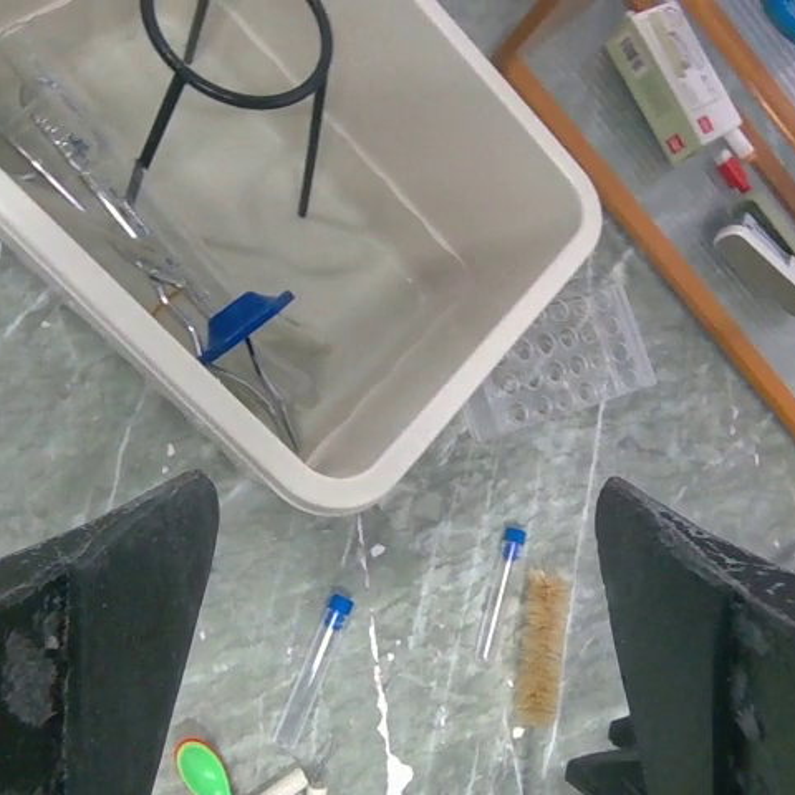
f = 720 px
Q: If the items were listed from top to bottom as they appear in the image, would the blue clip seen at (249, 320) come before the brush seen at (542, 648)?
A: yes
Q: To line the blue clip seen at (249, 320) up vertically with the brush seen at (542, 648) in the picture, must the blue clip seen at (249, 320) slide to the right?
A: yes
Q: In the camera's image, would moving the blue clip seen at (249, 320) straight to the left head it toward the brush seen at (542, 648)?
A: no
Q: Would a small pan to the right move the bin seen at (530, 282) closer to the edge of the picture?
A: no
